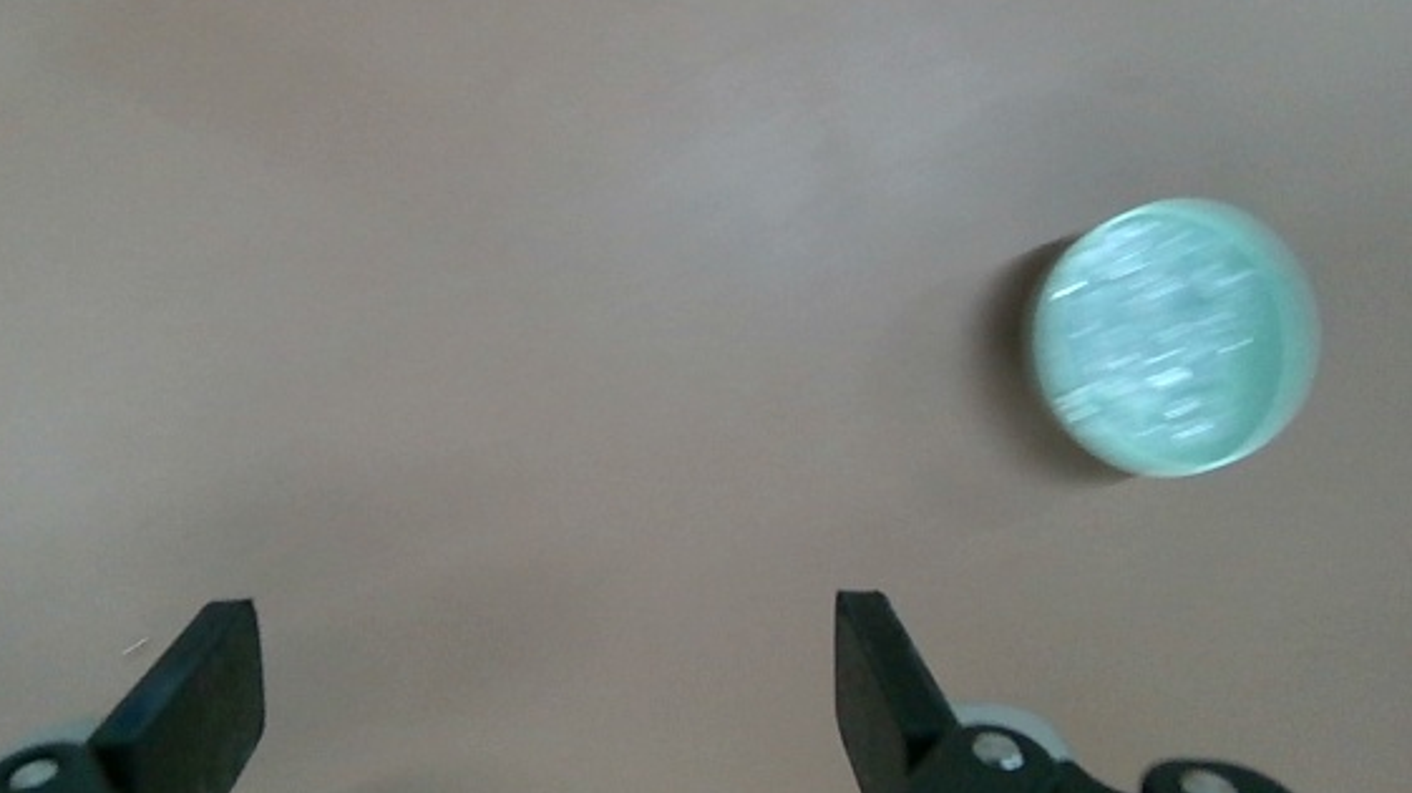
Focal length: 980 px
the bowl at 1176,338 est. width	13.4 cm
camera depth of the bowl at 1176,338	50.0 cm
